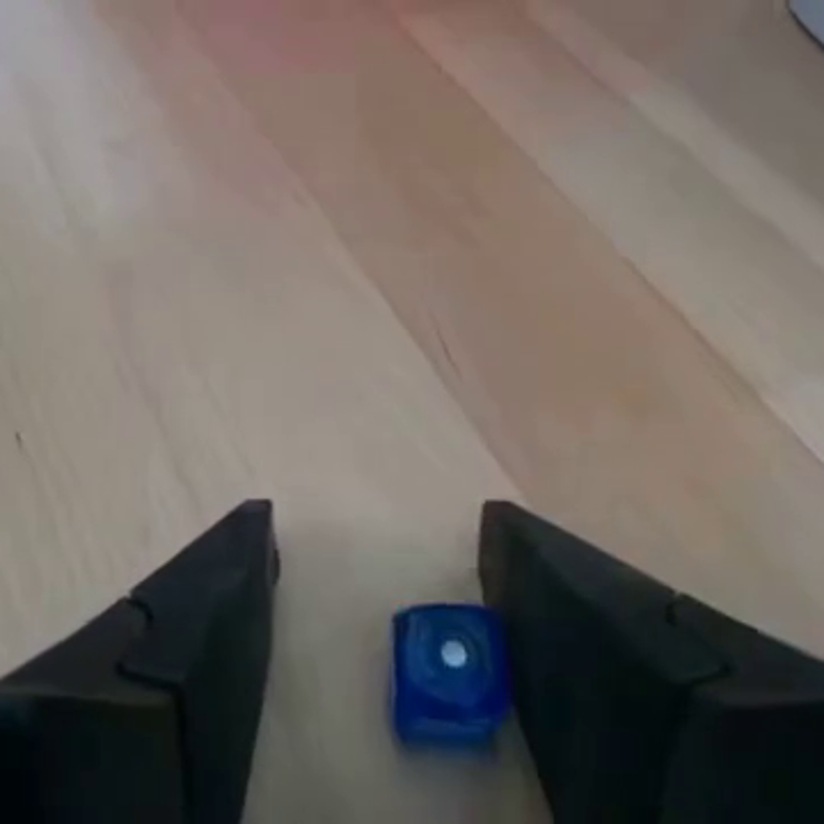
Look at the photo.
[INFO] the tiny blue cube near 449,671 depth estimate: 90 mm
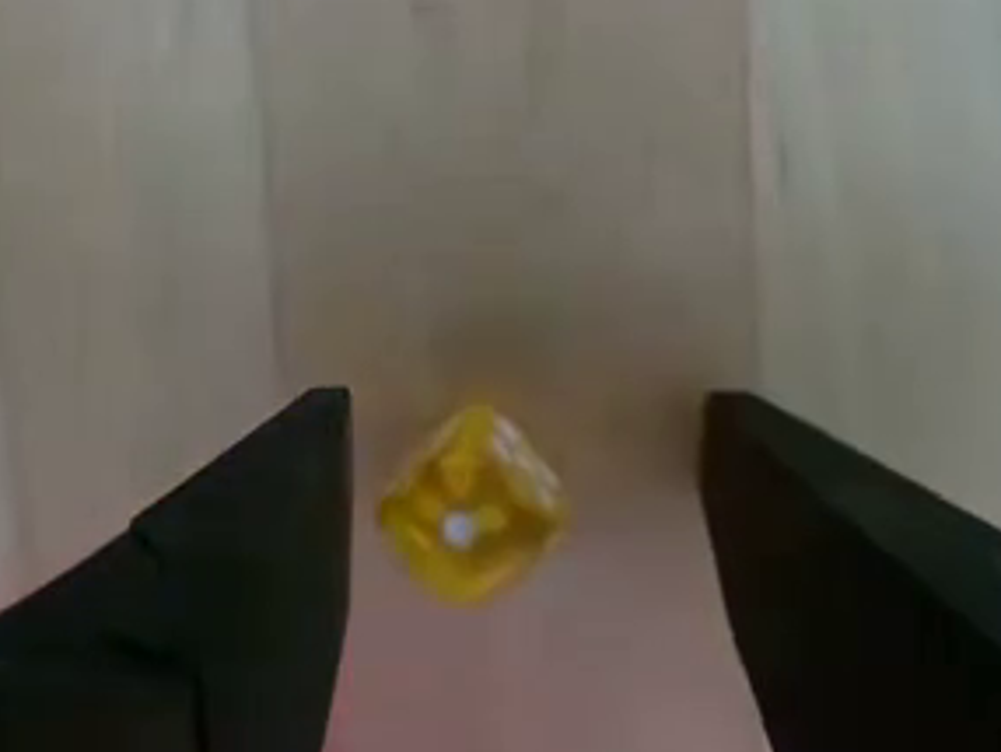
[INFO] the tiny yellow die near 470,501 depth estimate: 105 mm
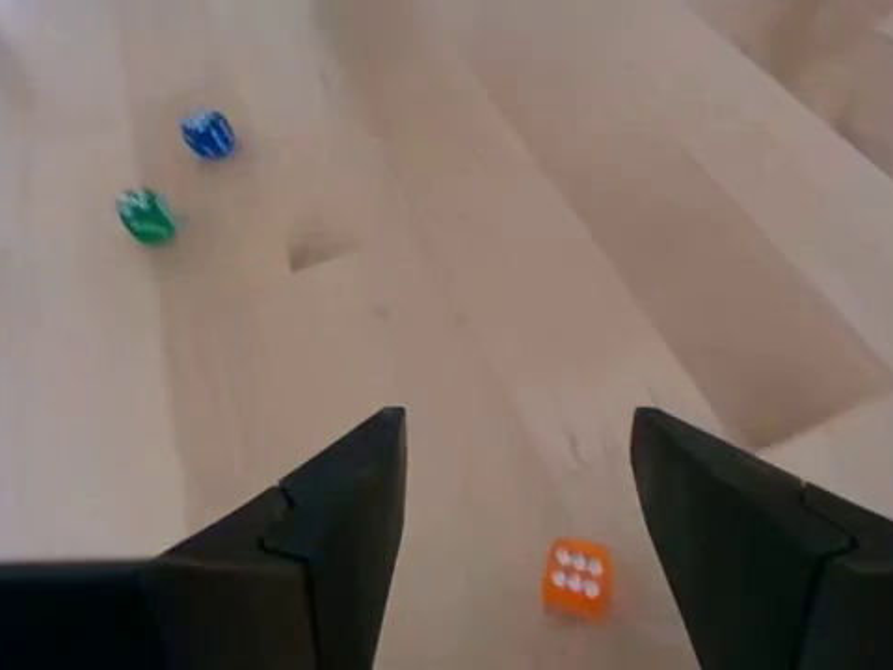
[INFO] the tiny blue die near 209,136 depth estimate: 234 mm
